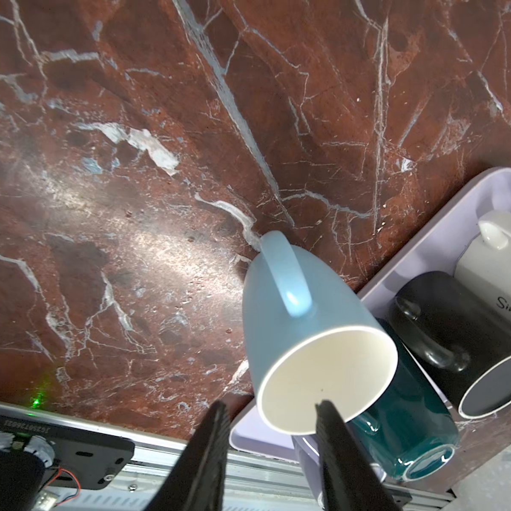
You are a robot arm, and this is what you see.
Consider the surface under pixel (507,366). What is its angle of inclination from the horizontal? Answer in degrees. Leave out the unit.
3

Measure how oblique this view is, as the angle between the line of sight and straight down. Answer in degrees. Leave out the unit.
33

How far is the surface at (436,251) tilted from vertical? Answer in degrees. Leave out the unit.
89

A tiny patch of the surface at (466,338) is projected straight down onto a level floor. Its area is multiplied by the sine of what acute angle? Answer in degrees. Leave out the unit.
1

